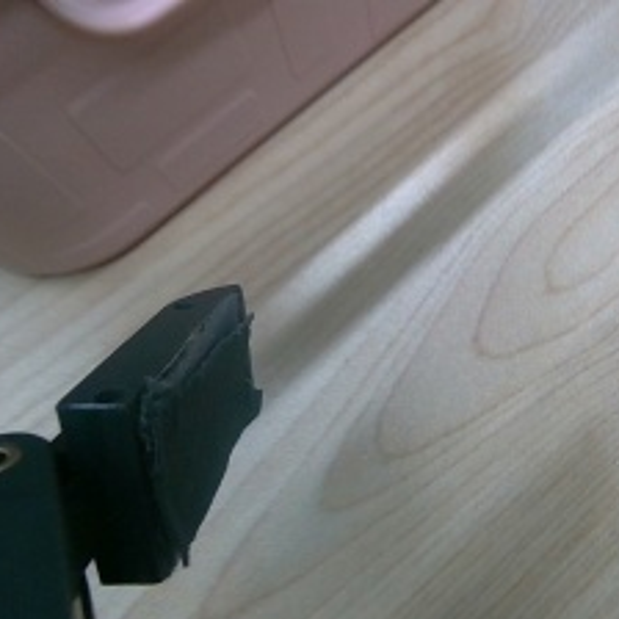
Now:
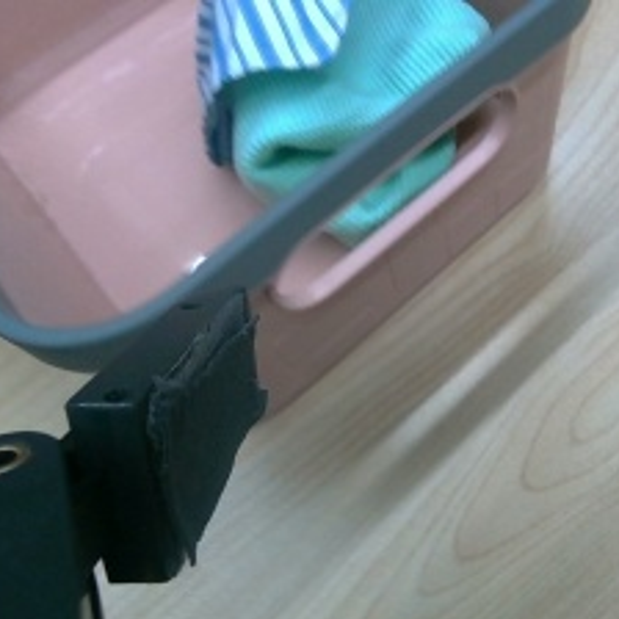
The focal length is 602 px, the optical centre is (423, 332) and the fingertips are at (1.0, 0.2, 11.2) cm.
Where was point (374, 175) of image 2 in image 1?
out of view
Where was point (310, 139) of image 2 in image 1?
out of view
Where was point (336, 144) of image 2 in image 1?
out of view
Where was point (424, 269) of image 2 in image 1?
[335, 52]
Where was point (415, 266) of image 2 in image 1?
[321, 38]
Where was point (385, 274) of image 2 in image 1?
[269, 28]
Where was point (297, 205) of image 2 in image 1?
out of view
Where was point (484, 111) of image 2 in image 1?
out of view
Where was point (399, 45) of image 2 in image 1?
out of view
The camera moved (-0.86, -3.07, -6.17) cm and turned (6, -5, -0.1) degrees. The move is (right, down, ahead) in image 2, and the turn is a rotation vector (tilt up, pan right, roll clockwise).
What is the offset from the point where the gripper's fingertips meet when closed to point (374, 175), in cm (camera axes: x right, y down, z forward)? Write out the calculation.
Same point in image 1: out of view, so can't triangulate
Depth ≈ 14.9 cm
Right of the camera = (x - centre x) · depth / focal length = (374 - 423) · 14.9 / 602 = -1.2 cm
Down from the camera = (y - centre y) · depth / focal length = (175 - 332) · 14.9 / 602 = -3.9 cm
From the fingertips = (right, down, depth) - fingertips = (-1.2, -3.9, 14.9) - (1.0, 0.2, 11.2) = (-2.2, -4.1, 3.7) cm
Between the fingers? no
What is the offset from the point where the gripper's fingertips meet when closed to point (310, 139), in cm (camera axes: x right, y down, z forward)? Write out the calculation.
Same point in image 1: out of view, so can't triangulate
Depth ≈ 18.8 cm
Right of the camera = (x - centre x) · depth / focal length = (310 - 423) · 18.8 / 602 = -3.5 cm
Down from the camera = (y - centre y) · depth / focal length = (139 - 332) · 18.8 / 602 = -6.0 cm
From the fingertips = (right, down, depth) - fingertips = (-3.5, -6.0, 18.8) - (1.0, 0.2, 11.2) = (-4.5, -6.2, 7.6) cm
Between the fingers? no
